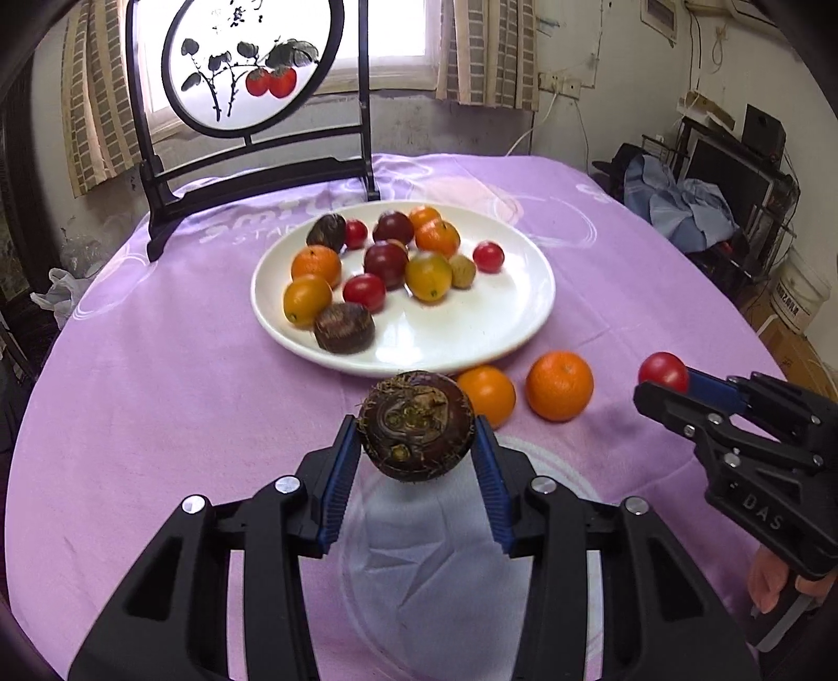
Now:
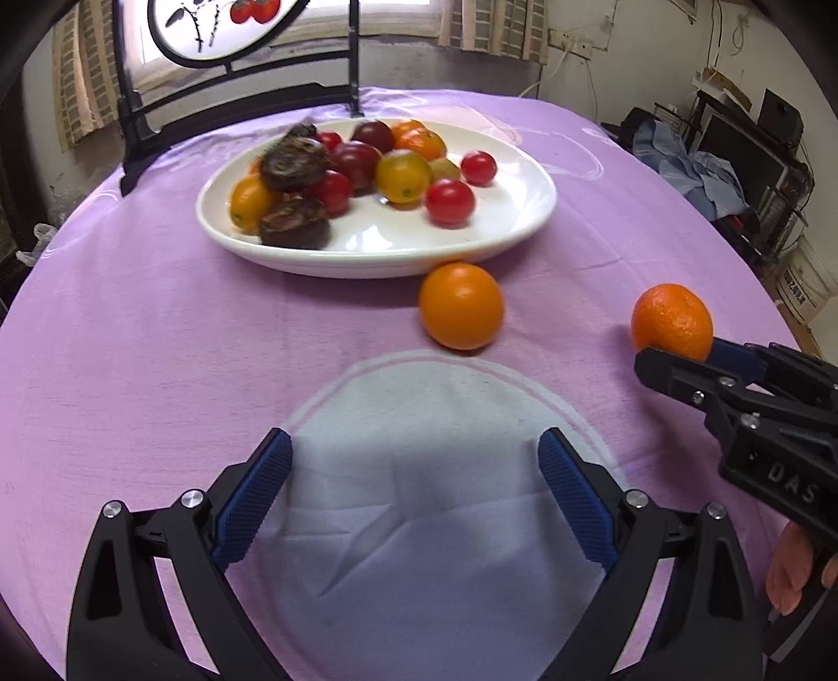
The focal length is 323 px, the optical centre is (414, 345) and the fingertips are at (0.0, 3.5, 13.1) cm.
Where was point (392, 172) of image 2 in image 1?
[420, 275]
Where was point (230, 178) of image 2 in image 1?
[273, 268]
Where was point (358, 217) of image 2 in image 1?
[393, 313]
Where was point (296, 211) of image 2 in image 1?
[347, 317]
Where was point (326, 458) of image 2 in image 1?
[392, 512]
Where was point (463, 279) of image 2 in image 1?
[486, 381]
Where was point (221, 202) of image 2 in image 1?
[270, 294]
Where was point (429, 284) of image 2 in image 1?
[460, 384]
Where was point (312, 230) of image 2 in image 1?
[363, 335]
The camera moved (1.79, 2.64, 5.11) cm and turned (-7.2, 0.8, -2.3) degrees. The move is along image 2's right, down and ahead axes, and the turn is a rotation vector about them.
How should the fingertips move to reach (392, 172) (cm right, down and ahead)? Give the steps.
Match in image 1: (420, 275)
Lens distortion: too large to triangulate
Depth ≈ 18.5 cm
Right of the camera ≈ -1.4 cm
Down from the camera ≈ -11.0 cm
From the fingertips = (right, down, depth) − fingertips = (-1.4, -11.0, 18.5) − (0.0, 3.5, 13.1) = (-1.4, -14.5, 5.4) cm
Between the fingers? no
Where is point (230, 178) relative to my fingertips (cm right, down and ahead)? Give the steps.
Match in image 1: (273, 268)
Lens distortion: too large to triangulate
Depth ≈ 20.2 cm
Right of the camera ≈ -14.7 cm
Down from the camera ≈ -13.3 cm
From the fingertips = (right, down, depth) − fingertips = (-14.7, -13.3, 20.2) − (0.0, 3.5, 13.1) = (-14.7, -16.8, 7.1) cm
Between the fingers? no
